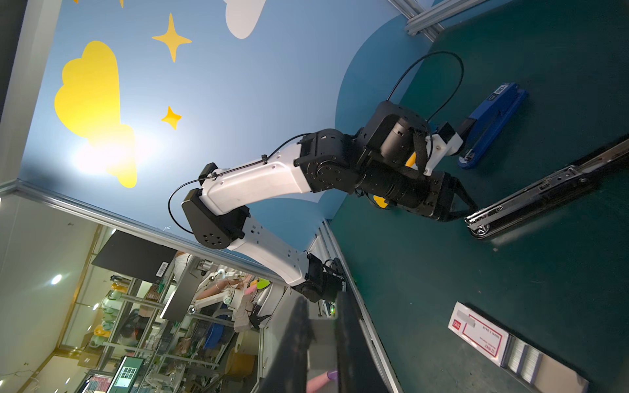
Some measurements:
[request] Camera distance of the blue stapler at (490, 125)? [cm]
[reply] Approximately 40.2 centimetres.
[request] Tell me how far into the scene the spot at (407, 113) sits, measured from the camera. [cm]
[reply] Approximately 27.7 centimetres.
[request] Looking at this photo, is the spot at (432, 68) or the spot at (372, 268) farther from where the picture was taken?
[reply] The spot at (432, 68).
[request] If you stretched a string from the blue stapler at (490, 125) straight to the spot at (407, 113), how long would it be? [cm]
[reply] Approximately 23.9 centimetres.
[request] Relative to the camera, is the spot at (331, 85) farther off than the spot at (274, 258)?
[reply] Yes.
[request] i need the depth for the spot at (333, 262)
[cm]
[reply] Approximately 68.2 centimetres.
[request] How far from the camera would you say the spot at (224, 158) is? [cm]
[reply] Approximately 74.9 centimetres.
